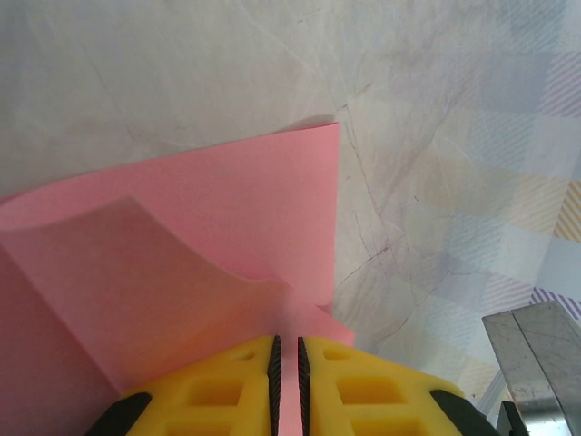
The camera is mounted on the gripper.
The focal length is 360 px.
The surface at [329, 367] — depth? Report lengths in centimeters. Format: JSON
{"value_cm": 7.1}
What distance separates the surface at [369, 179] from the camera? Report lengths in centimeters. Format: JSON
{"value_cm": 10.5}
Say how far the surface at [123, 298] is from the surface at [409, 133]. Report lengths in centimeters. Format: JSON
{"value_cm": 9.7}
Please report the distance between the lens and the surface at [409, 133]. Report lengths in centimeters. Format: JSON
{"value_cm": 11.5}
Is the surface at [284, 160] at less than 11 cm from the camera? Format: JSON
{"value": true}
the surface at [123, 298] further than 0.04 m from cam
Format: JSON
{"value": true}
